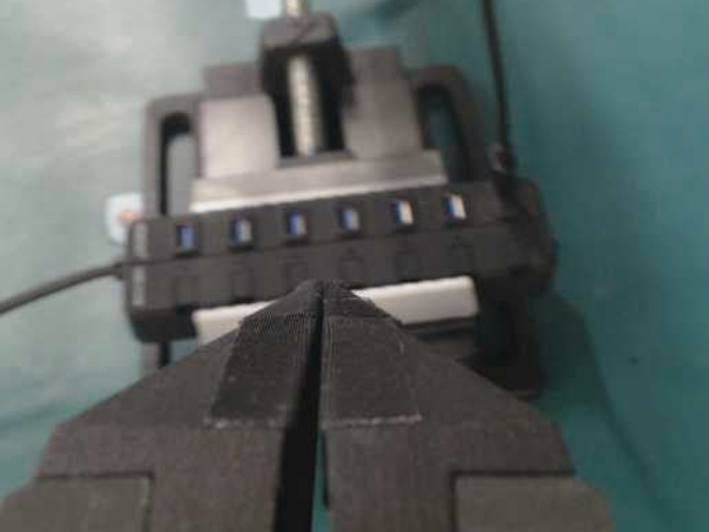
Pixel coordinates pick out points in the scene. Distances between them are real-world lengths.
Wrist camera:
1. Give me the direct distance from the spot at (516,149) to the spot at (534,310).
9.3 centimeters
2. Tell me how far into the scene the spot at (430,10) sits, measured from the camera.
50.0 centimeters
3. Camera-to-spot at (208,68) range?
43.9 centimeters
4. How far off is the spot at (408,8) from the spot at (598,146)?
13.8 centimeters
